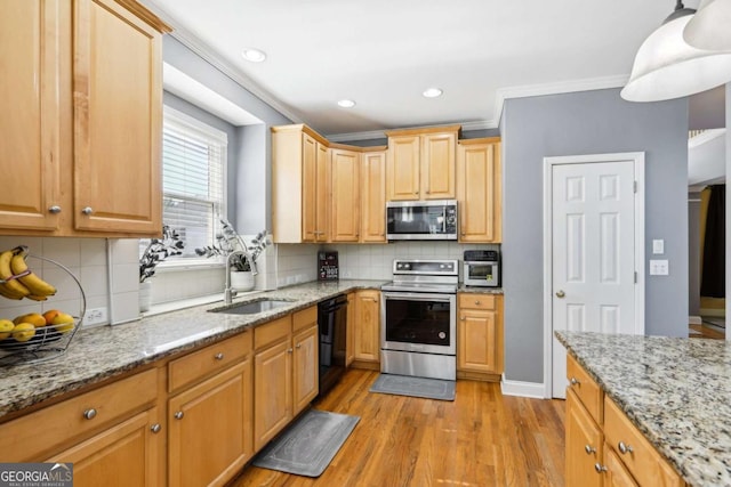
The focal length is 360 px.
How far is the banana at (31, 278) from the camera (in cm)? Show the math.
Opposite edges: (15, 248), (50, 296)
Physical size ~ 21.9 cm
Size in the image = sqrt((50 - 15)**2 + (296 - 248)**2) = 59 px
Distance from the camera = focal length * physical size / size in the image = 360 * 21.9 / 59 = 133.6 cm
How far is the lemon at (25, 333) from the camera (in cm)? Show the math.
Opposite edges: (12, 332), (35, 332)
Physical size ~ 7.9 cm
Size in the image = 35 - 12 = 23 px
Distance from the camera = focal length * physical size / size in the image = 360 * 7.9 / 23 = 123.7 cm
